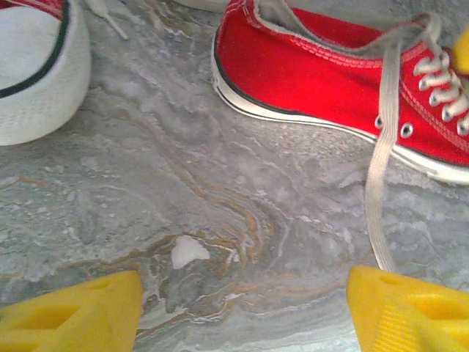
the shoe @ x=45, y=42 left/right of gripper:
Left.
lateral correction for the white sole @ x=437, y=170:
Right 14.2 centimeters.
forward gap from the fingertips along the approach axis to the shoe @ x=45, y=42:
7.3 centimeters.
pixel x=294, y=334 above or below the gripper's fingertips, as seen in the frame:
Below.
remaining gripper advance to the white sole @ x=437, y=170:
12.1 centimeters.
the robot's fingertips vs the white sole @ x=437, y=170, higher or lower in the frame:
Lower.
